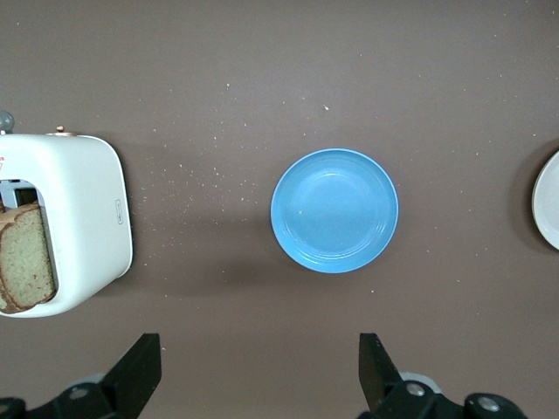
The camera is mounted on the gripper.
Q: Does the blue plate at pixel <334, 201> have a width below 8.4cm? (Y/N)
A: N
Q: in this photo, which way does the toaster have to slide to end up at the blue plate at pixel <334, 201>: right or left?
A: right
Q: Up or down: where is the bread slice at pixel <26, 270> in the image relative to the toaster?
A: down
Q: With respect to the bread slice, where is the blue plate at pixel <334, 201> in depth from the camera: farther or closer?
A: farther
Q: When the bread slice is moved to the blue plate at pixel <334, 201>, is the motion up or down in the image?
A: up
